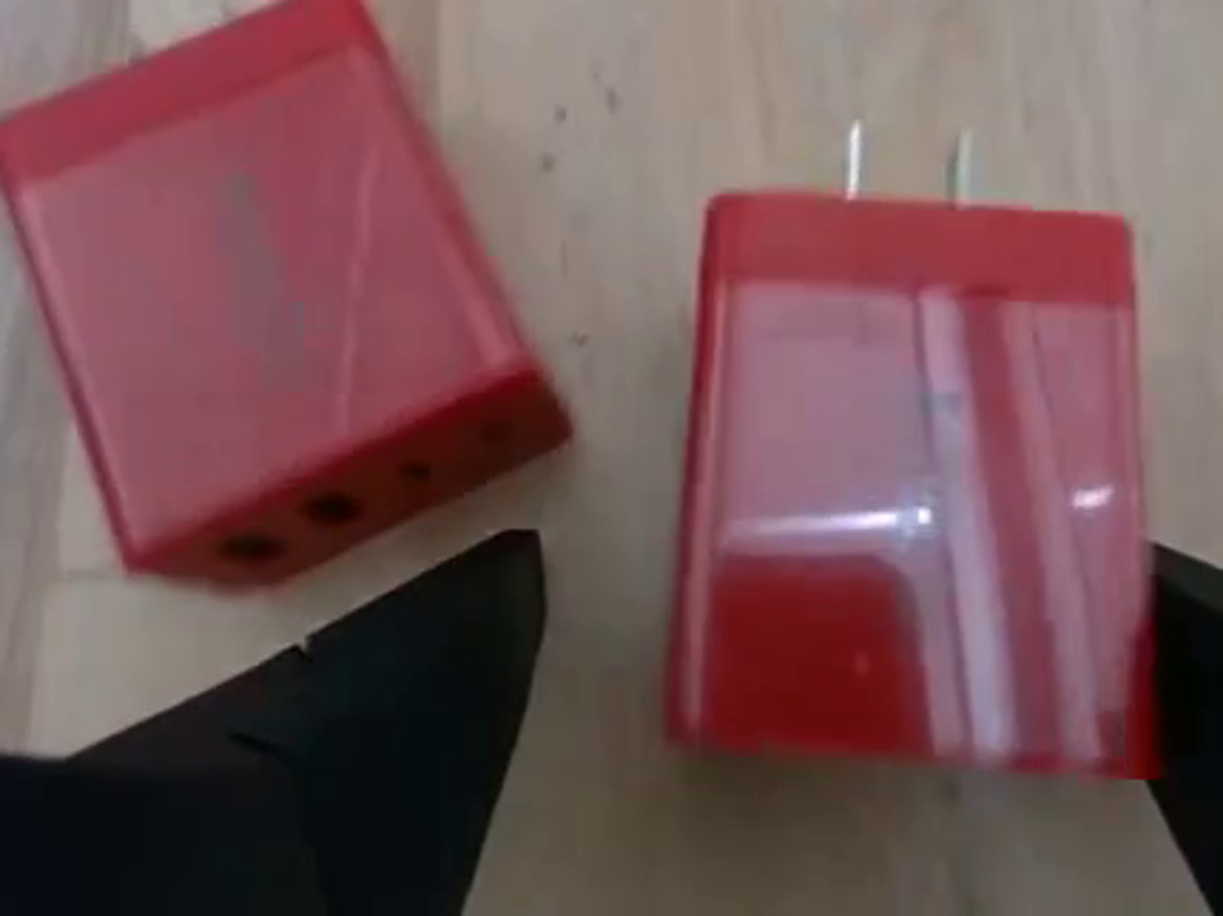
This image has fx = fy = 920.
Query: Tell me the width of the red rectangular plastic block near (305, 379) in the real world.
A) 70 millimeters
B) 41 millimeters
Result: B) 41 millimeters
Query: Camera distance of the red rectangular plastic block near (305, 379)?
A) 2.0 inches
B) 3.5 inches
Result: B) 3.5 inches
